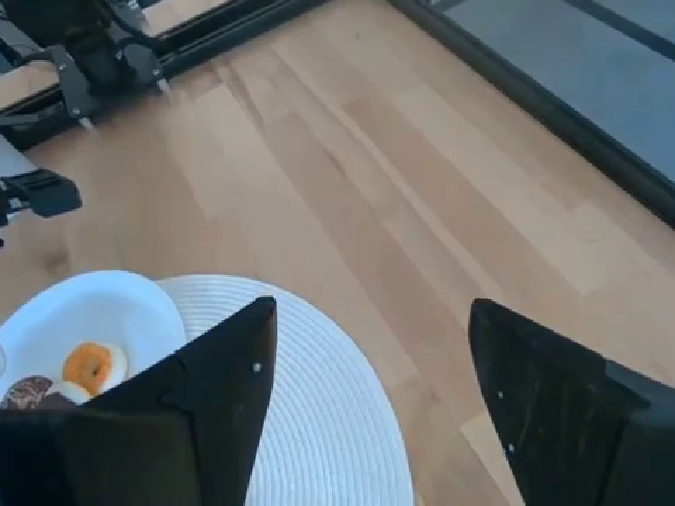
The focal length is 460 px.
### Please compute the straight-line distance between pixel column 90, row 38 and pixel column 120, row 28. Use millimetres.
~39 mm.

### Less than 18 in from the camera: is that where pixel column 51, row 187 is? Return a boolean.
True

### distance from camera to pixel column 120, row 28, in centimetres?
~54.5 cm.

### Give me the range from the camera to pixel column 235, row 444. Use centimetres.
~7.5 cm.

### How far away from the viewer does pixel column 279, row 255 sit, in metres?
~0.426 m.

